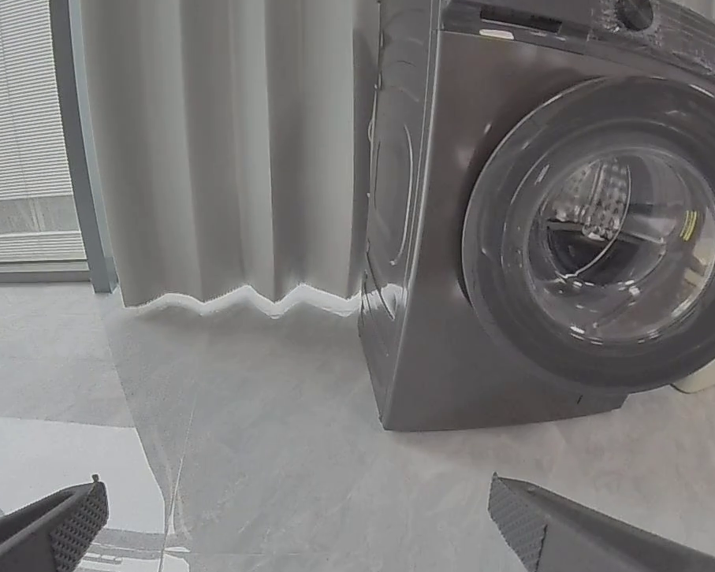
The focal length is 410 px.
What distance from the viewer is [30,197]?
1.105m

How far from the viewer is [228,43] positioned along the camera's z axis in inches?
34.23

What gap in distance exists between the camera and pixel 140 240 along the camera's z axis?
1044mm

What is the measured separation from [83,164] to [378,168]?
2.706 feet

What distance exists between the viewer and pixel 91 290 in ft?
3.952

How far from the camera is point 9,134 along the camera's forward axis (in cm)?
97.0

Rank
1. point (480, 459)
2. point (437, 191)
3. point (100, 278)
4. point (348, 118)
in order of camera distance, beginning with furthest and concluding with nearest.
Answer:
point (100, 278), point (348, 118), point (480, 459), point (437, 191)

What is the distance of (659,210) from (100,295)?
58.50 inches

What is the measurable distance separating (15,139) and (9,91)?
0.537 ft

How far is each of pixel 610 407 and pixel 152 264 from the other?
4.167ft

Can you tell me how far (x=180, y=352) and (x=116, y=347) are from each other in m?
0.188

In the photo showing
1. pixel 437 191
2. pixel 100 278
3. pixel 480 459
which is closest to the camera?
pixel 437 191

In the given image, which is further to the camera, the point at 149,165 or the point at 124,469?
the point at 149,165

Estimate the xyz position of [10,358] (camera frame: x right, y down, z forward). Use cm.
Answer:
(-92.6, 20.4, 85.2)

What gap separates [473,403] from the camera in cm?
79.7

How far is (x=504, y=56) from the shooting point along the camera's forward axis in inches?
19.18

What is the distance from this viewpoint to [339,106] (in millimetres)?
958

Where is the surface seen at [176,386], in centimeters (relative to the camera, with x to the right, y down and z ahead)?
(-41.5, 23.7, 87.1)

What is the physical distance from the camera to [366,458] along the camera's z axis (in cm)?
76.4

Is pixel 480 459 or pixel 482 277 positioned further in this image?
pixel 480 459

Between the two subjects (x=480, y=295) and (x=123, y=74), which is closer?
(x=480, y=295)

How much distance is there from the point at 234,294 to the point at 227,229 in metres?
0.228

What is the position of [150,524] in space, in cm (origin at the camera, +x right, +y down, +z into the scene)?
(-33.5, 40.8, 57.1)
